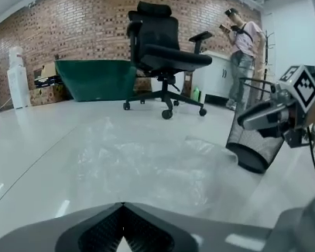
Pixel (189, 85) vs the crinkled bag seen at (143, 161), which is nearer the lens?
The crinkled bag seen at (143, 161)
Depth estimate for pixel (197, 134), please. Measure in inches.
23.7 inches
Tell me how far it is between the crinkled bag seen at (143, 161) and pixel (114, 114). Measure in inches.
22.6 inches
Can you measure pixel (197, 134) to pixel (189, 85) (inches)?
75.8 inches
How far is pixel (149, 122) from pixel (149, 101) (inches)?
33.9 inches
